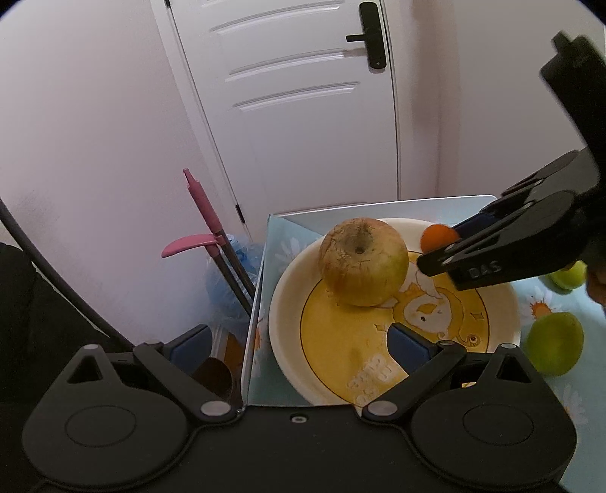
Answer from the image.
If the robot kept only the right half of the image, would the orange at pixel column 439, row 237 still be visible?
yes
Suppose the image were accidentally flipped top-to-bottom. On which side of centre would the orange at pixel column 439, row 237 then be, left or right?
right
